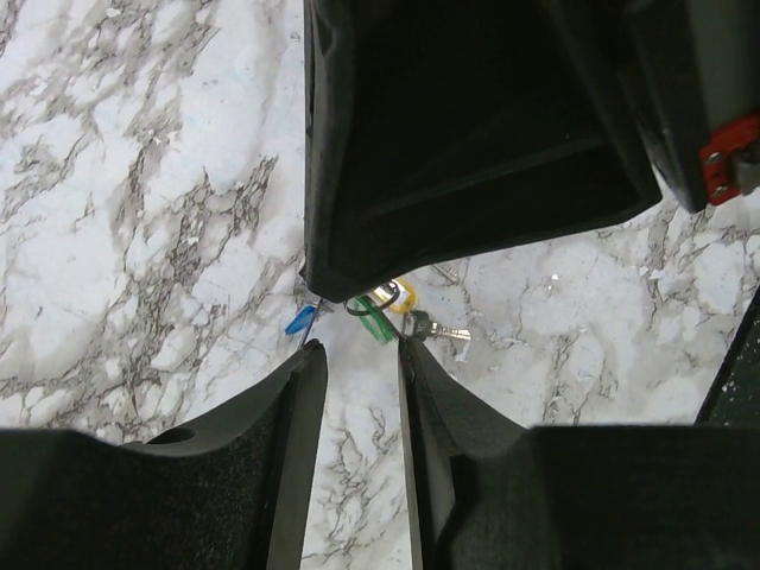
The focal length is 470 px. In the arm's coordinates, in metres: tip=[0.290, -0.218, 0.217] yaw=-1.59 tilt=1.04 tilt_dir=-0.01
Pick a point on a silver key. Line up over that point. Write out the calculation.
Silver key: at (425, 327)
Spot straight below the gripper: (374, 360)
Gap right in the image ≈ 0.038 m
Gap up in the image ≈ 0.024 m
Image right, in the arm's axes = (cos(yaw), sin(yaw)) = (cos(-1.59), sin(-1.59)) = (-0.019, -1.000)
Image up, in the arm's axes = (-sin(yaw), cos(yaw)) = (1.000, -0.019)
Move = gap right × image right + gap up × image up = 0.038 × (-0.019, -1.000) + 0.024 × (1.000, -0.019) = (0.023, -0.038) m
Target = tip + move = (0.290, -0.218) + (0.023, -0.038) = (0.313, -0.256) m
Length of the move = √(0.023² + (-0.038)²) = 0.044 m
Lined up before moving (within 0.02 m)? 0.044 ≥ 0.02, so no
